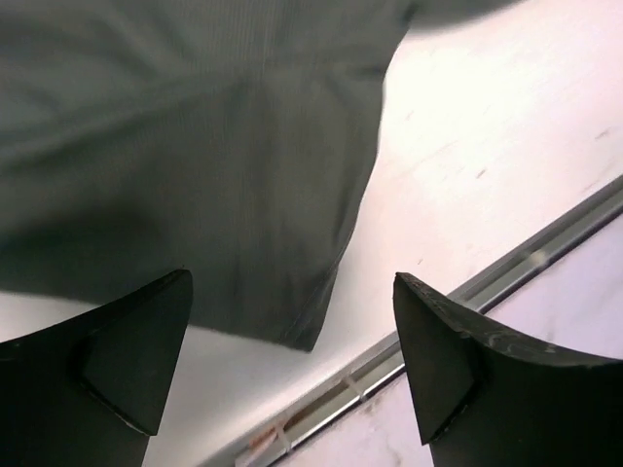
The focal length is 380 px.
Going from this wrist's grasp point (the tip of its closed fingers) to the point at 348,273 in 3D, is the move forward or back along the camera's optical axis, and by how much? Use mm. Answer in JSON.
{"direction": "forward", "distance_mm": 47}

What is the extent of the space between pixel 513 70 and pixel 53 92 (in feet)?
0.679

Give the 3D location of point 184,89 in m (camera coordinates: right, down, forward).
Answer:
(-0.042, -0.052, 0.134)

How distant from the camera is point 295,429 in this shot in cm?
22.2

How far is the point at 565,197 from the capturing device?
25.6 cm

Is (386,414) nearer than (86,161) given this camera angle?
No

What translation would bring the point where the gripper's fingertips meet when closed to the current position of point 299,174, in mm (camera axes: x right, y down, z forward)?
(3, -44, 15)

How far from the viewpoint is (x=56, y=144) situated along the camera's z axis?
12.3 centimetres

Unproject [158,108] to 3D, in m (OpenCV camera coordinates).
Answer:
(-0.051, -0.045, 0.132)

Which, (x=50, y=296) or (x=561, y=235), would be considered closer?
(x=50, y=296)

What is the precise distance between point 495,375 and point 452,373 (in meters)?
0.022

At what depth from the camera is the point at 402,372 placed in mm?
242

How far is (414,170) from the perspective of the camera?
191 millimetres

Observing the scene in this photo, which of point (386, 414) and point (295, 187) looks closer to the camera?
point (295, 187)

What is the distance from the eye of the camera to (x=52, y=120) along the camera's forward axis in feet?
0.394

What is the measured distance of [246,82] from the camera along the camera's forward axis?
5.57 inches

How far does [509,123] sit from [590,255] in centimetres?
15.5

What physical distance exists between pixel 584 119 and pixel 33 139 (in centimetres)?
28.9

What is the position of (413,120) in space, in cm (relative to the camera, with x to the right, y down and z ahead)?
(5.2, -5.5, 18.0)

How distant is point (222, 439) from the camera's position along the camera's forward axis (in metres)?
0.200

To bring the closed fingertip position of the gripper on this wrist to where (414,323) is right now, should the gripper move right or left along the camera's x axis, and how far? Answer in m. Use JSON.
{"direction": "right", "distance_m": 0.040}

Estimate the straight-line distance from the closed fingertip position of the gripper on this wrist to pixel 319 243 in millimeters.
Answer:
37

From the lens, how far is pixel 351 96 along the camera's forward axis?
0.532 ft

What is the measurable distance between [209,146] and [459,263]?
165 millimetres

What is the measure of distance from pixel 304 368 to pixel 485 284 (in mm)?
134

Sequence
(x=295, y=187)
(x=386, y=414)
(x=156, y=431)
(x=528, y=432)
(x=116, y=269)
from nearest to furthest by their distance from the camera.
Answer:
1. (x=528, y=432)
2. (x=156, y=431)
3. (x=116, y=269)
4. (x=295, y=187)
5. (x=386, y=414)

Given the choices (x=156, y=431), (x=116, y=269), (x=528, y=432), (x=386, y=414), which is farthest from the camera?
(x=386, y=414)
